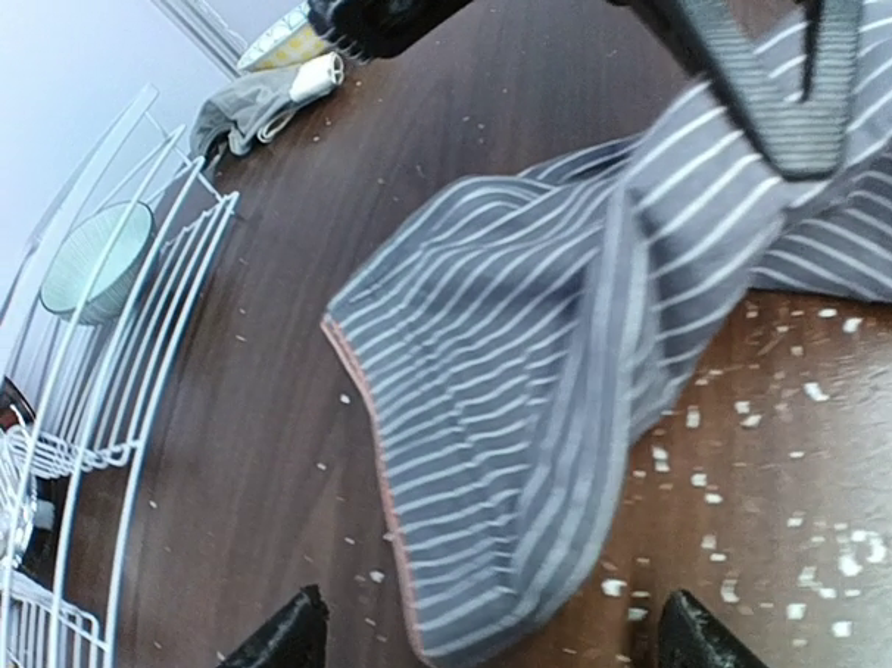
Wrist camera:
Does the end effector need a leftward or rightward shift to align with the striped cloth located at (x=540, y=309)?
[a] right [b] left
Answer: a
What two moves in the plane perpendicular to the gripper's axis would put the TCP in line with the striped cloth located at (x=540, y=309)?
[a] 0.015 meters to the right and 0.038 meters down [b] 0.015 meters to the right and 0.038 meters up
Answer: b
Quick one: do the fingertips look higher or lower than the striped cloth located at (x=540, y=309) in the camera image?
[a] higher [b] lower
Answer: b
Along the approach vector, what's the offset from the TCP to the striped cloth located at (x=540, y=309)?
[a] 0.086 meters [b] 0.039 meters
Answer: a
